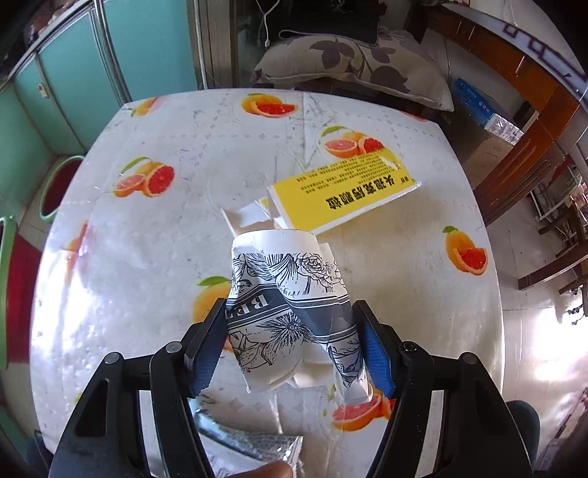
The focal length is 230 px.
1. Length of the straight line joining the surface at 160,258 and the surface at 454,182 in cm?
It's about 34.6 centimeters.
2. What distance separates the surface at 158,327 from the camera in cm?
14.2 centimeters from the camera.
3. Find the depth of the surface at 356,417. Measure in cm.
The depth is 12.6 centimeters.
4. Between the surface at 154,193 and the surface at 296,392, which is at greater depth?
That's the surface at 154,193.
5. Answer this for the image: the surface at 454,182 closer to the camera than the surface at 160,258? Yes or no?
no
